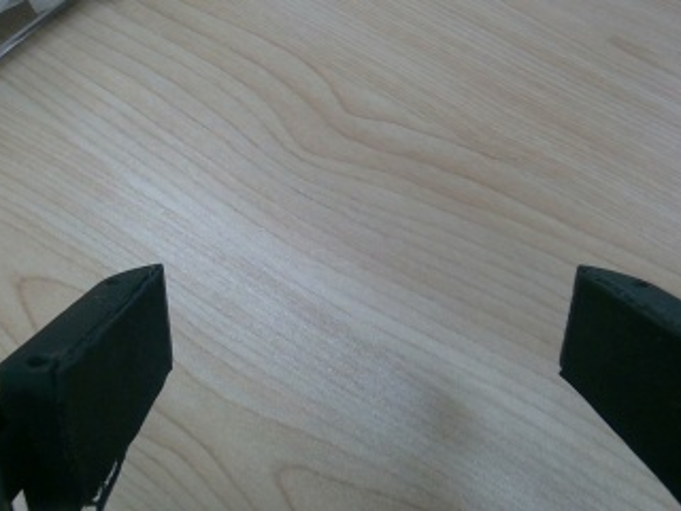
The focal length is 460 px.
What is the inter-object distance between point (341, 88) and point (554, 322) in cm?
11.6

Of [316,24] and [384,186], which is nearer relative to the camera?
[384,186]

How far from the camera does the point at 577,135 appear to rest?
0.600 feet

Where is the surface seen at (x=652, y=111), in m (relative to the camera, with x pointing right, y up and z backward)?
(0.127, 0.059, -0.191)

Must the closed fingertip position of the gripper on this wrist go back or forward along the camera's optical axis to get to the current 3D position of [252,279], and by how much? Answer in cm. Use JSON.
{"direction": "forward", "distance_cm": 3.4}

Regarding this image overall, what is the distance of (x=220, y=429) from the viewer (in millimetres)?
127

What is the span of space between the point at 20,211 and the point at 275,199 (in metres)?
0.086

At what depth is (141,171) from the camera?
0.527 feet

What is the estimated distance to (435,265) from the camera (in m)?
0.154

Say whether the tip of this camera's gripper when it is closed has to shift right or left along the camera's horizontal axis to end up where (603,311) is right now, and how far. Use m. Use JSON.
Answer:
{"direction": "right", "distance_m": 0.042}

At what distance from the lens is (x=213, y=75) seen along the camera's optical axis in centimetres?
18.3

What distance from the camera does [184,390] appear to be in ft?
0.429

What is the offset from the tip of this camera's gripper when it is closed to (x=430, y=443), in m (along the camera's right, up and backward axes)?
(0.020, -0.046, -0.017)

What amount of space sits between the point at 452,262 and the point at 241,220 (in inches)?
2.83

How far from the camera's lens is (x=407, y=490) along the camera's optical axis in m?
0.124

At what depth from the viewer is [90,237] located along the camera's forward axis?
148 millimetres

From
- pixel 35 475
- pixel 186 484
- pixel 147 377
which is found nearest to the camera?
pixel 35 475

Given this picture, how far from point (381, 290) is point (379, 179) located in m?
0.042

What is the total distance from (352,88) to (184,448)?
5.58 inches

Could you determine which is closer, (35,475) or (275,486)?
(35,475)

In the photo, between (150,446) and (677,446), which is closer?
(677,446)

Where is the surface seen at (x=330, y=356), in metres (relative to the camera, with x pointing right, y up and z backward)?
(-0.003, -0.030, -0.138)

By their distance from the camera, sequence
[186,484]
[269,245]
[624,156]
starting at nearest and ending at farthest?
[186,484] → [269,245] → [624,156]

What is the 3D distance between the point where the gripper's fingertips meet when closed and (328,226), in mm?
48

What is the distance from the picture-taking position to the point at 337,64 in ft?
0.622

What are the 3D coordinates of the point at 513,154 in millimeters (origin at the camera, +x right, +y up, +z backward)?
(65, 38, -176)

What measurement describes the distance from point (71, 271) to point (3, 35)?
0.341 ft
